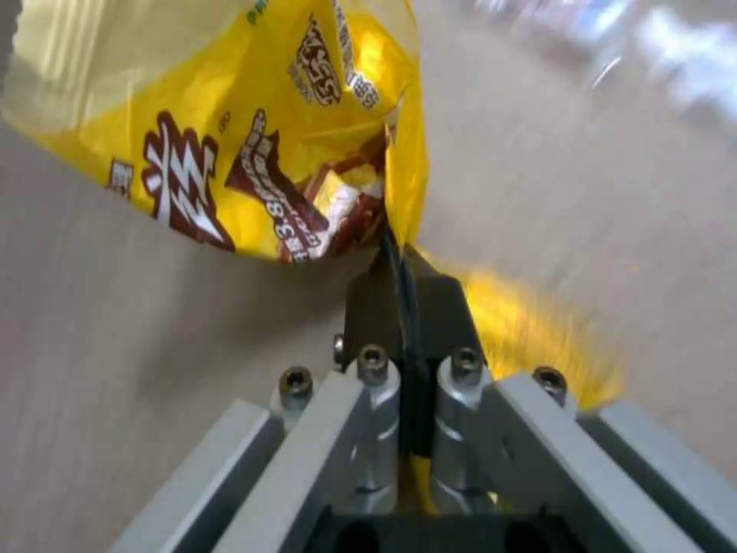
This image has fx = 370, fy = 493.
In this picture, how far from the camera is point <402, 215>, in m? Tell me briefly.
Looks like 0.143 m.

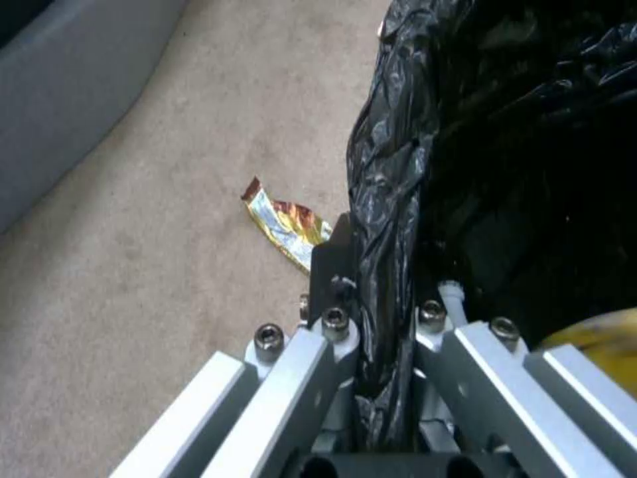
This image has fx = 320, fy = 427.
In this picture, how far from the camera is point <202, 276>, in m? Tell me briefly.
Looks like 0.473 m.

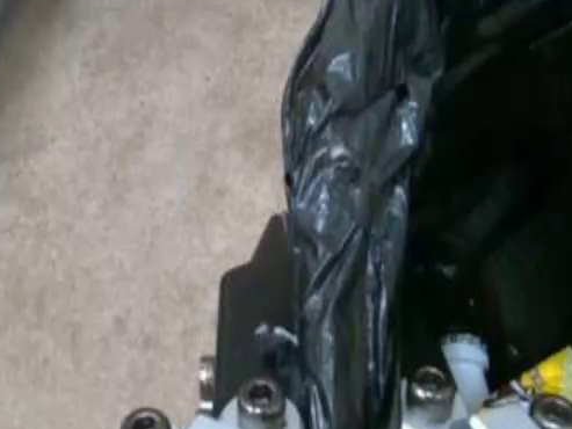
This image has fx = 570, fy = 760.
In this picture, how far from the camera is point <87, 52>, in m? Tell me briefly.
Looks like 0.752 m.

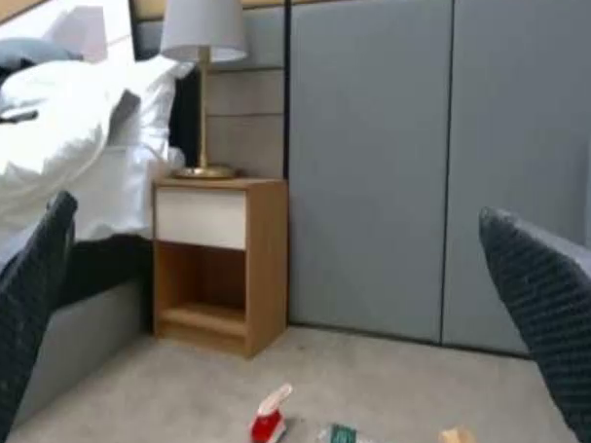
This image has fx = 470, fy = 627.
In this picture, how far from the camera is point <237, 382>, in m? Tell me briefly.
Looks like 1.343 m.

